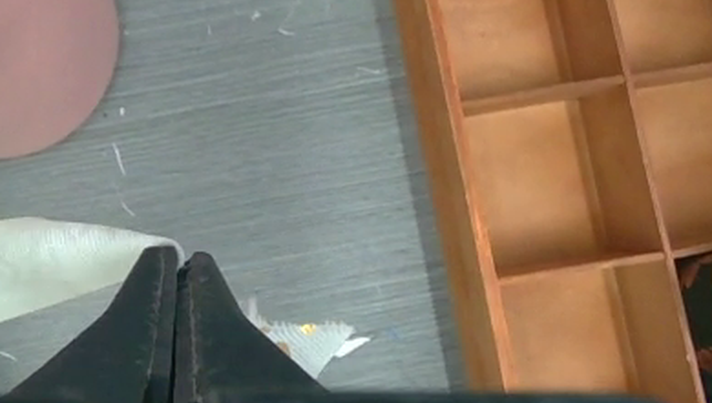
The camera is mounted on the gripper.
Length of the straight line joining the point at (249, 79) and the point at (519, 64)? Use m. Just the number. -> 0.142
How far is the point at (240, 141) from me, looking through this camera? Use m. Just the number. -> 0.407
How far is the point at (596, 181) from me, looking through this camera? Use m. Just the number. -> 0.440
i need the depth for the point at (249, 79)
Use m. Just the number. -> 0.410
